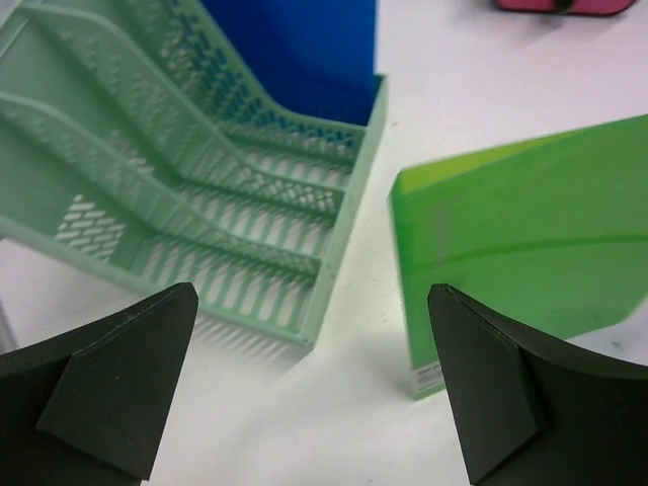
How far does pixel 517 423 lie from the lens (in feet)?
0.27

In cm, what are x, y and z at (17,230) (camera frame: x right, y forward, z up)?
(-22.0, 27.8, 1.3)

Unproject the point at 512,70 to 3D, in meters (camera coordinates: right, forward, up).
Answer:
(0.262, 0.551, 0.250)

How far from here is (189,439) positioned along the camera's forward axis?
0.43 m

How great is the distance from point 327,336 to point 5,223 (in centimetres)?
31.1

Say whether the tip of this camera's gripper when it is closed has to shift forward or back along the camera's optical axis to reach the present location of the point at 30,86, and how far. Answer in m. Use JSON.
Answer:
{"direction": "forward", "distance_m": 0.156}

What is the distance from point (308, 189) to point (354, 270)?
11.1 cm

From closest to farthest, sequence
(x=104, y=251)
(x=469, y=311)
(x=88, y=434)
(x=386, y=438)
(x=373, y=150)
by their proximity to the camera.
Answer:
(x=88, y=434), (x=469, y=311), (x=386, y=438), (x=104, y=251), (x=373, y=150)

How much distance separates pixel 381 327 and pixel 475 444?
1.135ft

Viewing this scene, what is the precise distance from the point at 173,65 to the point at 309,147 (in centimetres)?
18.2

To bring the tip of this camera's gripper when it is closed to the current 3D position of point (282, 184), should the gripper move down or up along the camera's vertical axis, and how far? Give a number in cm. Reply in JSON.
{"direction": "up", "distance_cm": 9.0}

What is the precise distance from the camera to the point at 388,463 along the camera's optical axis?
0.40 meters

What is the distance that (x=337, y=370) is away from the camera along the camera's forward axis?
0.44m

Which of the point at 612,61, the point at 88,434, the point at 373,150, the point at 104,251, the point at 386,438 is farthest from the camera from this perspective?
the point at 612,61

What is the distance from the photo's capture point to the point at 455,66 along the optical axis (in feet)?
1.85

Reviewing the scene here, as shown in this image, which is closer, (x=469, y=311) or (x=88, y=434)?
(x=88, y=434)

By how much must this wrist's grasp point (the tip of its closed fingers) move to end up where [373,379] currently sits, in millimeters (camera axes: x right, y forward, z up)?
(56, 281, -126)

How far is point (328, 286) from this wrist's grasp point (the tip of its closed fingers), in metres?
0.29

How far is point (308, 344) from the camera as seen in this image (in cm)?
41.5

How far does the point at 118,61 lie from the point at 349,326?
342mm

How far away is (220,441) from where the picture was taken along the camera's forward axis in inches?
16.69

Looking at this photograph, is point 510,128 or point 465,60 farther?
point 465,60

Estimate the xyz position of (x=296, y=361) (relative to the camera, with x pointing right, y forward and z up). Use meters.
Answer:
(-0.035, 0.445, -0.128)

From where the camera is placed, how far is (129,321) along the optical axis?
10.2 centimetres

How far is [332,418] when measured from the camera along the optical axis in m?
0.42

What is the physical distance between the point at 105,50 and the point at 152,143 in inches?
5.01

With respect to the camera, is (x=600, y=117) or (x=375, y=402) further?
(x=600, y=117)
